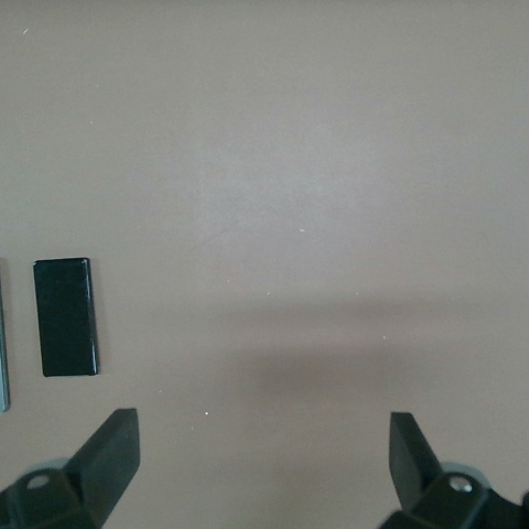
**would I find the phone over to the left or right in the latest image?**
left

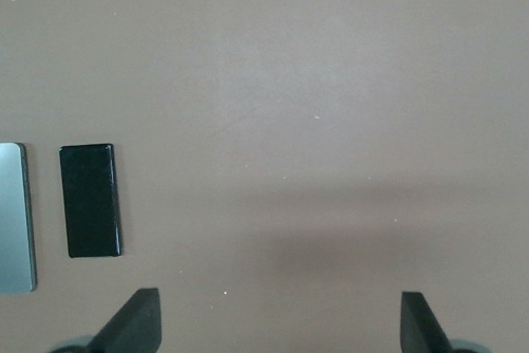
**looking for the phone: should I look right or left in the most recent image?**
left

